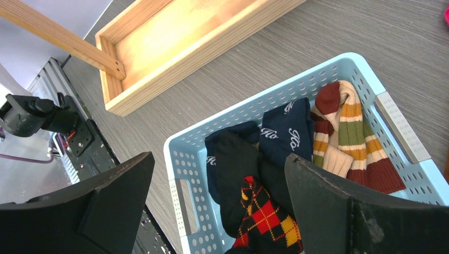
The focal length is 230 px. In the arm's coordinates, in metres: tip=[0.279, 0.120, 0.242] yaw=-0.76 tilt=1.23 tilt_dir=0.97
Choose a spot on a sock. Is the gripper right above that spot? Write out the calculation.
Sock: at (287, 123)
Going straight down, the gripper lands at: (270, 181)
Gap right in the image ≈ 0.028 m
Gap up in the image ≈ 0.081 m
Image right, in the arm's axes = (cos(yaw), sin(yaw)) = (cos(-0.76), sin(-0.76)) = (0.725, -0.689)
Image up, in the arm's axes = (-sin(yaw), cos(yaw)) = (0.689, 0.725)
Move = gap right × image right + gap up × image up = 0.028 × (0.725, -0.689) + 0.081 × (0.689, 0.725) = (0.076, 0.039) m
Goal = tip + move = (0.279, 0.120) + (0.076, 0.039) = (0.355, 0.159) m
Length of the move = √(0.076² + 0.039²) = 0.085 m
Lined up (within 0.02 m)? 0.085 ≥ 0.02, so no
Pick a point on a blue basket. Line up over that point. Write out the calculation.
Blue basket: at (348, 68)
Going straight down, the gripper lands at: (270, 181)
Gap right in the image ≈ 0.112 m
Gap up in the image ≈ 0.134 m
Image right, in the arm's axes = (cos(yaw), sin(yaw)) = (cos(-0.76), sin(-0.76)) = (0.725, -0.689)
Image up, in the arm's axes = (-sin(yaw), cos(yaw)) = (0.689, 0.725)
Move = gap right × image right + gap up × image up = 0.112 × (0.725, -0.689) + 0.134 × (0.689, 0.725) = (0.174, 0.020) m
Goal = tip + move = (0.279, 0.120) + (0.174, 0.020) = (0.453, 0.140) m
Length of the move = √(0.174² + 0.020²) = 0.175 m
Lined up to begin with (within 0.02 m)? 0.175 ≥ 0.02, so no
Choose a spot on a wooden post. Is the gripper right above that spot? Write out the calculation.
Wooden post: at (17, 12)
Going straight down, the gripper lands at: (270, 181)
Gap right in the image ≈ -0.350 m
Gap up in the image ≈ 0.261 m
Image right, in the arm's axes = (cos(yaw), sin(yaw)) = (cos(-0.76), sin(-0.76)) = (0.725, -0.689)
Image up, in the arm's axes = (-sin(yaw), cos(yaw)) = (0.689, 0.725)
Move = gap right × image right + gap up × image up = -0.350 × (0.725, -0.689) + 0.261 × (0.689, 0.725) = (-0.074, 0.430) m
Goal = tip + move = (0.279, 0.120) + (-0.074, 0.430) = (0.205, 0.550) m
Length of the move = √((-0.074)² + 0.430²) = 0.436 m
Lined up (within 0.02 m)? 0.436 ≥ 0.02, so no
